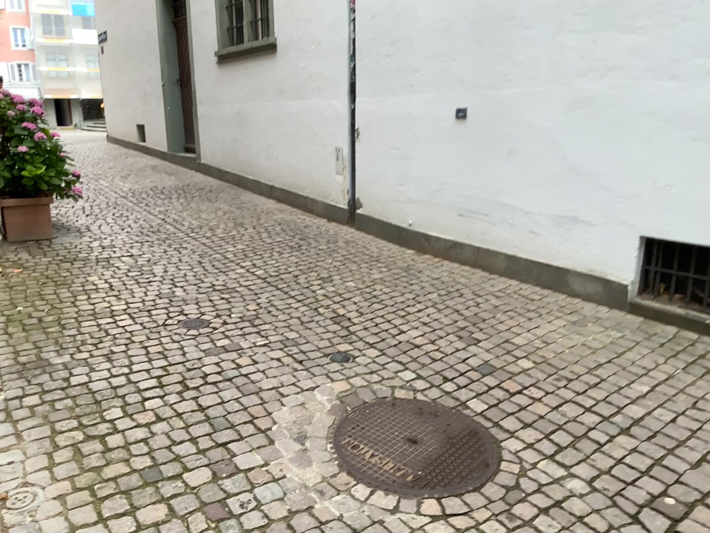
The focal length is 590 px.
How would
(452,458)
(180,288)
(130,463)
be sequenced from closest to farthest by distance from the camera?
(130,463) < (452,458) < (180,288)

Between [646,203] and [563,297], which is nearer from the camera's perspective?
[646,203]

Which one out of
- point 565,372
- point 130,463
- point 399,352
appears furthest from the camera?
point 399,352

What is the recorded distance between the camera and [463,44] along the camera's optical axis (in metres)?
4.53

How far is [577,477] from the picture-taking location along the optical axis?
7.74 feet

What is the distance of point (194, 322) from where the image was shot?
147 inches

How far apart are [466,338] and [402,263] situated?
1.43 m

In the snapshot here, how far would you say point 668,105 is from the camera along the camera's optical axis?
341cm

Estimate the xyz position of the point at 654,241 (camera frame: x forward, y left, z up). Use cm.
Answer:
(371, -192, 16)

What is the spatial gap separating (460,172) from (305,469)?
306 centimetres

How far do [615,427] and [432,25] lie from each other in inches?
134

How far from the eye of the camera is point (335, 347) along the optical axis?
348 centimetres

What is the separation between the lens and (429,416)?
2803 millimetres

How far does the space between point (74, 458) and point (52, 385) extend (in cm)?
66

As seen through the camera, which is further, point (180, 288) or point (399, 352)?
point (180, 288)

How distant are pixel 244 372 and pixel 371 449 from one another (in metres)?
0.91

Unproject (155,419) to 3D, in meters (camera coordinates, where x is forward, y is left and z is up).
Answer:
(2.63, 0.86, -0.68)

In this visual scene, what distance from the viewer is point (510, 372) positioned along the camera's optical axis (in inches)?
125

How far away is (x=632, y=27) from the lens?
3520mm

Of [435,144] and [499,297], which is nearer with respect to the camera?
[499,297]

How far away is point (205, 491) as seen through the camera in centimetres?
218

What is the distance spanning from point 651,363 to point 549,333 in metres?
0.59

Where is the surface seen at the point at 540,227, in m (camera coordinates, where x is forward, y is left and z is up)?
(4.23, -1.37, 0.28)
